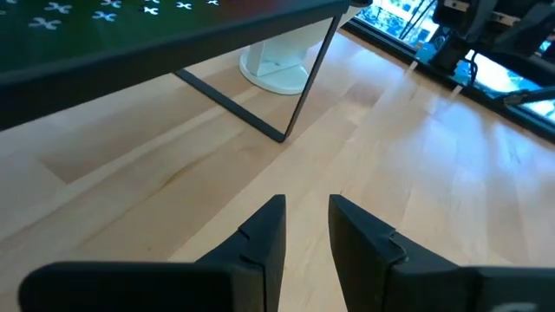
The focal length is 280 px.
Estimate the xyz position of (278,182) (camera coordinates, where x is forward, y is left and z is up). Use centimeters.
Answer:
(27.0, 0.1, -2.3)

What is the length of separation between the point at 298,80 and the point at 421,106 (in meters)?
0.246

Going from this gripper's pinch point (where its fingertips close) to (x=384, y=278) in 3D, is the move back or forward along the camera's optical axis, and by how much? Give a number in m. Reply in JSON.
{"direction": "back", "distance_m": 0.049}

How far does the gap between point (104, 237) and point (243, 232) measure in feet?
0.532

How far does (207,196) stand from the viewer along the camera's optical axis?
0.235 meters

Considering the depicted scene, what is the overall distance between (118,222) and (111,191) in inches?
1.11

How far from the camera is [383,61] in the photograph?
1.968 feet

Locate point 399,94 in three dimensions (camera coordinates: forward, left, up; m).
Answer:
(0.502, -0.214, 0.116)

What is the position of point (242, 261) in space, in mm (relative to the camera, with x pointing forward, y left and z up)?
(58, 8, -21)

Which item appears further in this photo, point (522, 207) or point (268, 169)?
point (522, 207)

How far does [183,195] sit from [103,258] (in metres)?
0.070

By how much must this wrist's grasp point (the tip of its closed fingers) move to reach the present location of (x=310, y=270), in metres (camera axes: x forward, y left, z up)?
(0.107, -0.013, -0.068)

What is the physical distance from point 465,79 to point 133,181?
684 millimetres

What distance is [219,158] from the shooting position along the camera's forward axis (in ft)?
0.879

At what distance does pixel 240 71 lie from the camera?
386 mm

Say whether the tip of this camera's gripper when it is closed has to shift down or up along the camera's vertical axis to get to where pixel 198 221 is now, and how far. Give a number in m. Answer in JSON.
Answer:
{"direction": "down", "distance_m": 0.029}

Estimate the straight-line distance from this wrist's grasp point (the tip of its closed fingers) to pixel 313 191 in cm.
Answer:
16.8

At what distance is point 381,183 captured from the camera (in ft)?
1.036

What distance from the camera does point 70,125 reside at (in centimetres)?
24.0

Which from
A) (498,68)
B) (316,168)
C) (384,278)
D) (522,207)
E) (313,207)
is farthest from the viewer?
(498,68)

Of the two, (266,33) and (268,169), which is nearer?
(266,33)

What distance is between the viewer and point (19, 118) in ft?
0.198

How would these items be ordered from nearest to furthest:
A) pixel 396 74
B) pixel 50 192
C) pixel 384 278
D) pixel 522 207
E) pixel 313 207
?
pixel 384 278
pixel 50 192
pixel 313 207
pixel 522 207
pixel 396 74

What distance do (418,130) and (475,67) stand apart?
1.094 feet

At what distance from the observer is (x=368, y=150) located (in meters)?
0.353

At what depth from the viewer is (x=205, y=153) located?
0.872ft

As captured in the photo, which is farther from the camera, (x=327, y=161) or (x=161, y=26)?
(x=327, y=161)
